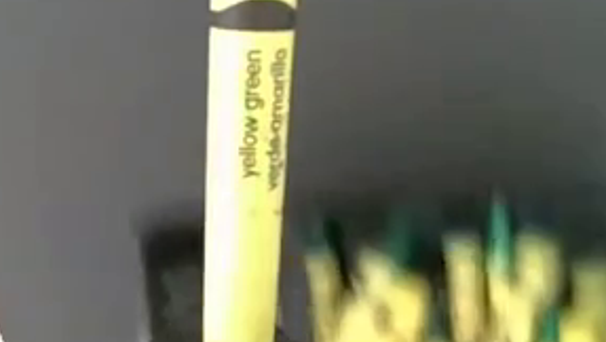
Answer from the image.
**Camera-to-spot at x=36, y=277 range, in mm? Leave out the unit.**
206

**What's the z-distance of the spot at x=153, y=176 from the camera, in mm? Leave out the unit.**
191

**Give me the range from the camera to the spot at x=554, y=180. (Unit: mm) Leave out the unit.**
168

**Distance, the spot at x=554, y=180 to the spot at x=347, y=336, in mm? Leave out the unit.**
58

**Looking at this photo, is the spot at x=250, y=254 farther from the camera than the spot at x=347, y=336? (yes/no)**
No

